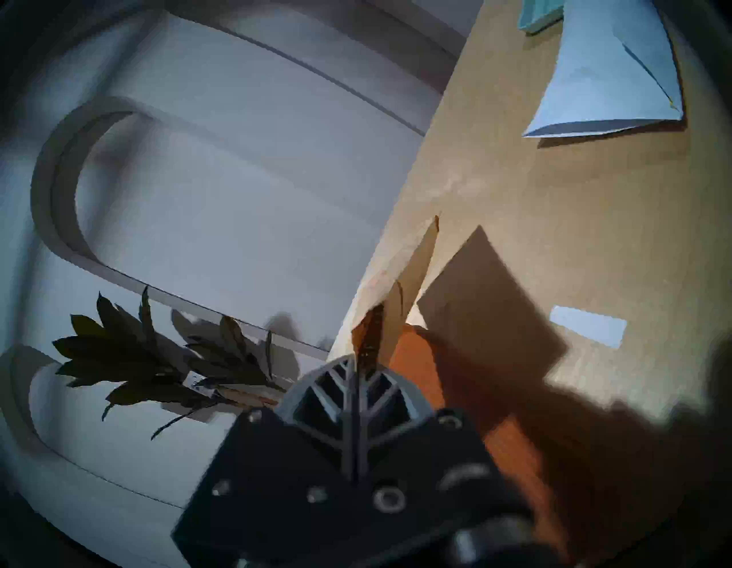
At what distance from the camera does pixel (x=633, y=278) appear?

Its depth is about 11.6 centimetres.

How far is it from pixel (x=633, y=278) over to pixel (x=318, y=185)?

roughly 134.2 centimetres

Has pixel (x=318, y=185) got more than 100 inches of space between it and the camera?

no

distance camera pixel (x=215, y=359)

The camera is 112.9 centimetres from pixel (x=215, y=359).

